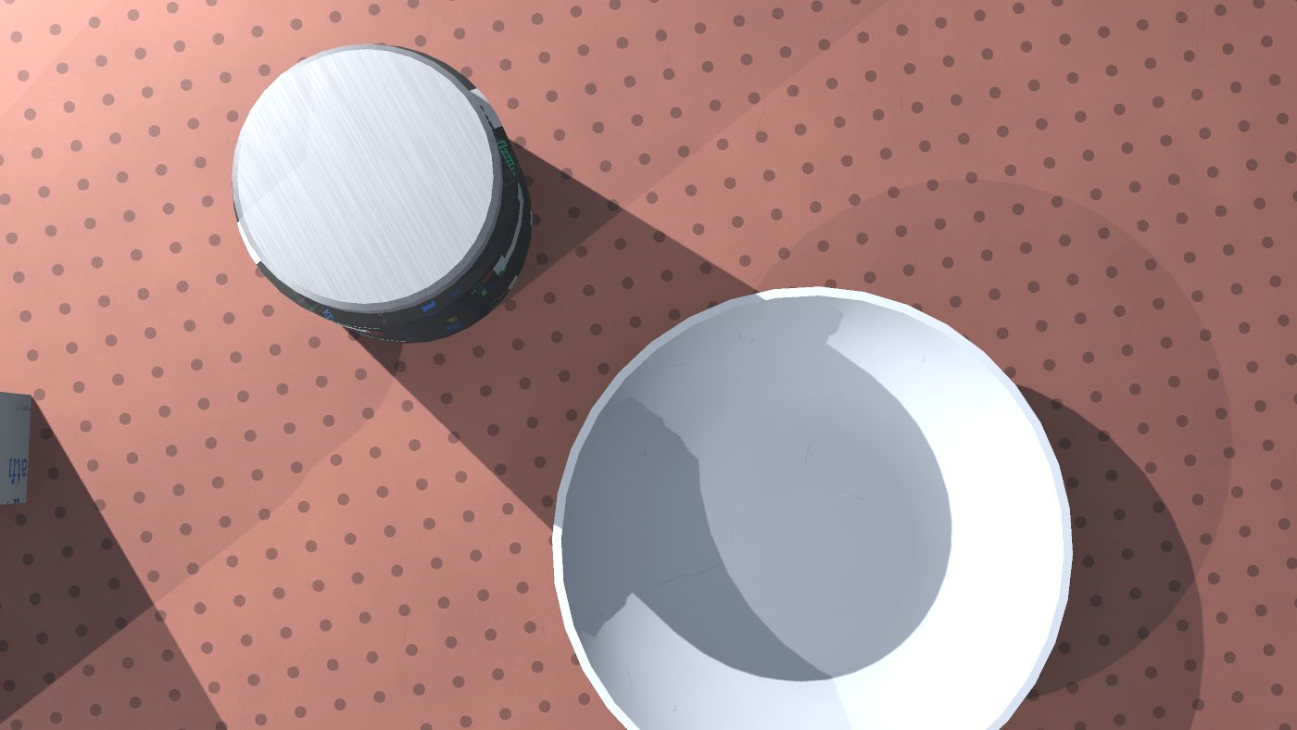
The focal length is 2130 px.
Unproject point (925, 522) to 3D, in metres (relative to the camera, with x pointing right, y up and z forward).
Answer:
(0.096, -0.055, 0.740)

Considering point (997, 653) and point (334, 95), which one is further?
point (997, 653)

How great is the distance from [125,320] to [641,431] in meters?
0.186

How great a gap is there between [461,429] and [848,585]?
145mm

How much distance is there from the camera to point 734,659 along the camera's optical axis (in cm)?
73.8

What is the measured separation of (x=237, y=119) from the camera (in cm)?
75.0

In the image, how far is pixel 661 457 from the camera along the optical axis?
0.736 m

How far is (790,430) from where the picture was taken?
0.742 m

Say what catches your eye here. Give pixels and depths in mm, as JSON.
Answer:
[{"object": "bowl", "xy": [812, 525], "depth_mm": 740}]

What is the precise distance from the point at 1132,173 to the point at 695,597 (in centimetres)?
21.4

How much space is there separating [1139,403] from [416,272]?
27.2 centimetres

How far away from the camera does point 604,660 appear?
0.715 metres

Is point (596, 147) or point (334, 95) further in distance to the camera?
point (596, 147)

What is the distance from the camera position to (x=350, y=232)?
2.059 feet

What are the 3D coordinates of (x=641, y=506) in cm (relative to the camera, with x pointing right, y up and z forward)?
(-0.2, -4.9, 73.5)

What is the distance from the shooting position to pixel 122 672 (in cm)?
74.2

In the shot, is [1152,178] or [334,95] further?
[1152,178]

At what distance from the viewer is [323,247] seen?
627 mm
